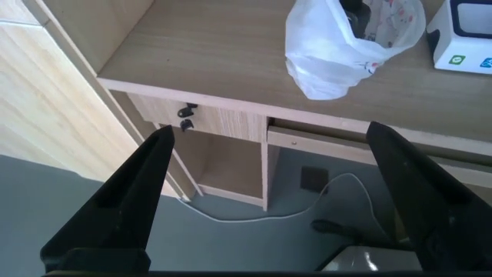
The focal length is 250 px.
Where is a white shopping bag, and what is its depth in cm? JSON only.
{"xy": [330, 53], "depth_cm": 33.2}
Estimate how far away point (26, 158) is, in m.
1.080
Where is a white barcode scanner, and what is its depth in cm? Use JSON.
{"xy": [465, 38], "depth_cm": 38.8}
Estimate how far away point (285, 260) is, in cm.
94.7
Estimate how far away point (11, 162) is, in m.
1.266
